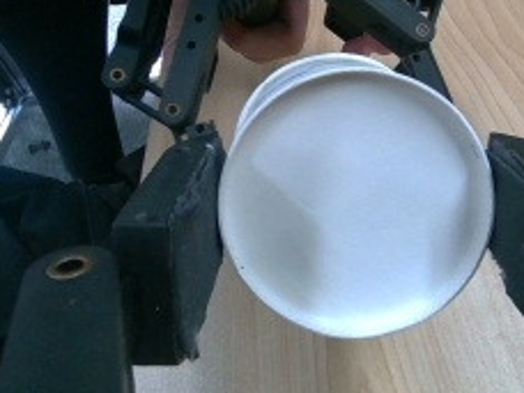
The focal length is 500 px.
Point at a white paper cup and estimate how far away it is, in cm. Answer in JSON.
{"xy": [355, 189], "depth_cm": 9.1}
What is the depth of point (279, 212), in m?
0.09
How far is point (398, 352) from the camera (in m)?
0.19
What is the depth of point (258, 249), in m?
0.09
